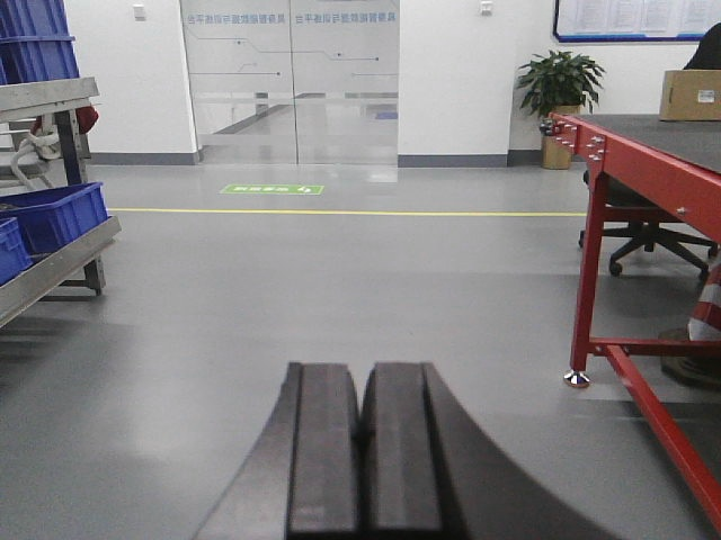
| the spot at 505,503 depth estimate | 7.4 centimetres |
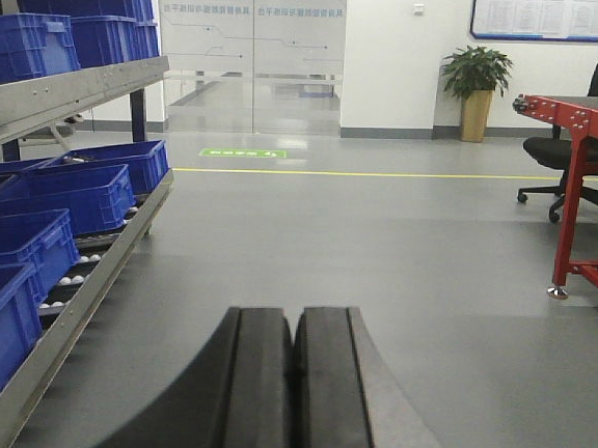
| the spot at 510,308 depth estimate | 205.2 centimetres |
